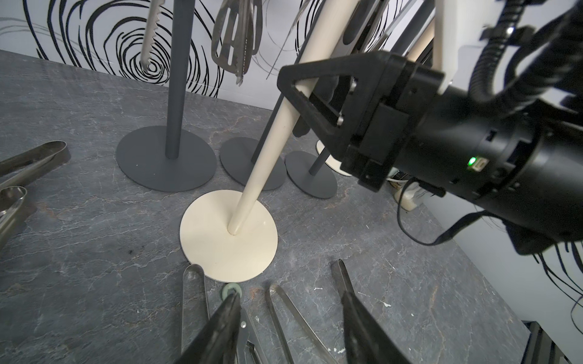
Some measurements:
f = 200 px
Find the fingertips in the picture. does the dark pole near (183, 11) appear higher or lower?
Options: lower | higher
higher
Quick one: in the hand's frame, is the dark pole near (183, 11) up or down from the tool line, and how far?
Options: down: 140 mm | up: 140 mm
up: 140 mm
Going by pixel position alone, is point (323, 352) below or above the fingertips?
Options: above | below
below
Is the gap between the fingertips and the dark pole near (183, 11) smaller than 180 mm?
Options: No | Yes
No
